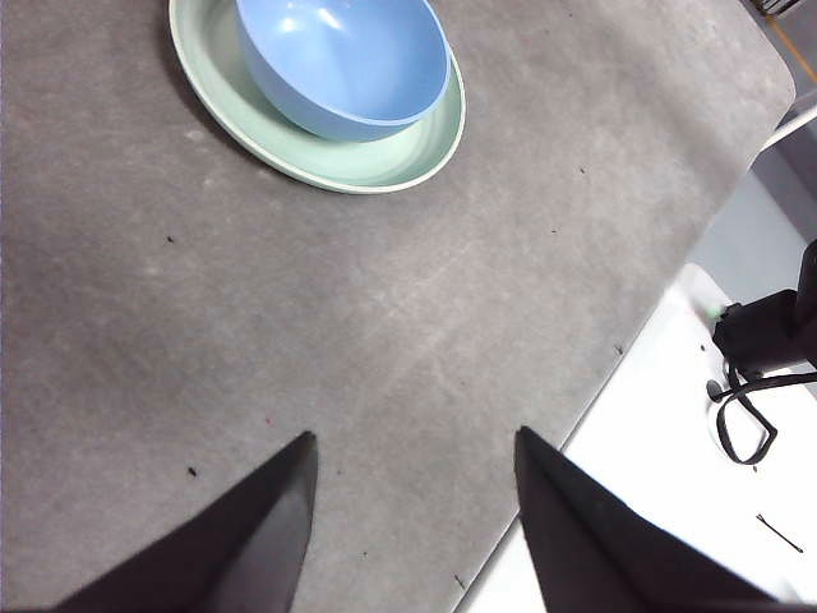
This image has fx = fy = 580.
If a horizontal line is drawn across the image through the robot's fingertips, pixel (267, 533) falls below it.
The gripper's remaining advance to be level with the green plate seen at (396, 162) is 31 cm.
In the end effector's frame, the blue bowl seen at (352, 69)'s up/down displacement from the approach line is 8 cm up.
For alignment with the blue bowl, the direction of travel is left.
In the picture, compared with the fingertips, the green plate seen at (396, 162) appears higher.
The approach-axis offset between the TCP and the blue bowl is 34 cm.
